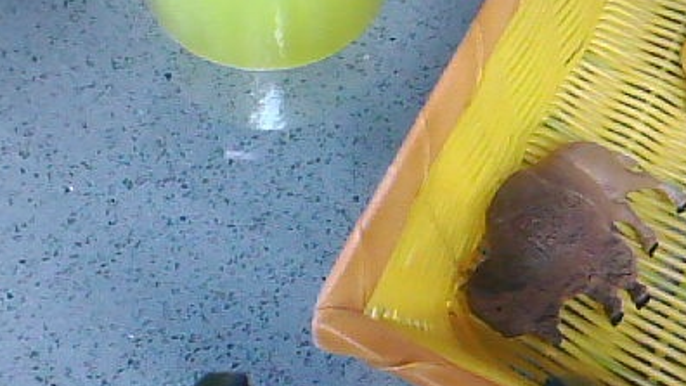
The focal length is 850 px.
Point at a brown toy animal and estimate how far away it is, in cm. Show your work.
Pixel: (558, 248)
Edge pixels: (487, 212), (636, 274)
Apparent size = √((636 - 487)² + (274 - 212)²) = 161 px
True size ≈ 5.5 cm
Depth = focal length × true size / apparent size = 850 × 5.5 / 161 = 29.0 cm
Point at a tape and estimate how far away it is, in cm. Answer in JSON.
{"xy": [284, 12], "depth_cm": 33.7}
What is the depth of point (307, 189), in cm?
34.2
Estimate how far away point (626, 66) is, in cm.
36.6
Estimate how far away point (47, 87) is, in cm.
35.3
